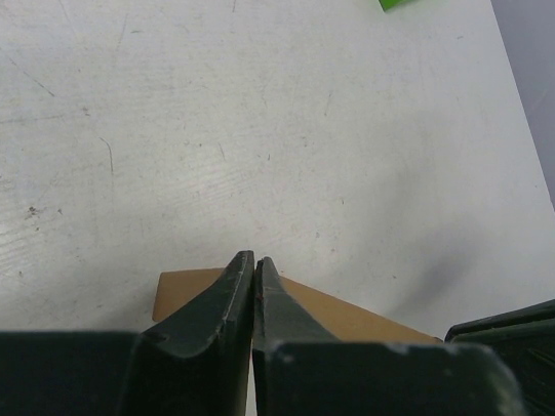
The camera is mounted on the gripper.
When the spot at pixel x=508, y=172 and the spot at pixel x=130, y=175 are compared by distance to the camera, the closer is the spot at pixel x=130, y=175.
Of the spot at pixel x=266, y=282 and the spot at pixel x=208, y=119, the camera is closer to the spot at pixel x=266, y=282.
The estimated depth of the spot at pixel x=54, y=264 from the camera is 7.2 inches.
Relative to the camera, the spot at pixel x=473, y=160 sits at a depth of 17.5 inches.
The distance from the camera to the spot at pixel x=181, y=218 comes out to 8.9 inches.
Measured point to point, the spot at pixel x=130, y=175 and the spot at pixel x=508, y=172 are 18.0 inches apart.
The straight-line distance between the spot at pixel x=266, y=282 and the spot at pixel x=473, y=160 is 15.9 inches.
